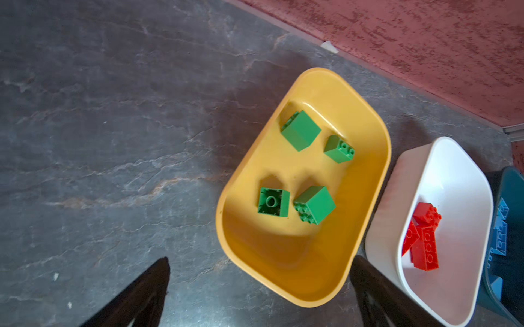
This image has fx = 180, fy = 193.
Seen in this image, does the gripper lie right or left of the square green brick @ [301, 131]?
Options: left | right
left
To reach the yellow tub @ [295, 256], which vertical direction in the picture must the square green brick @ [301, 131] travel?
Options: up | down
down
The gripper should back off from the yellow tub @ [295, 256]; which way should it move sideways?
Options: right | left
left
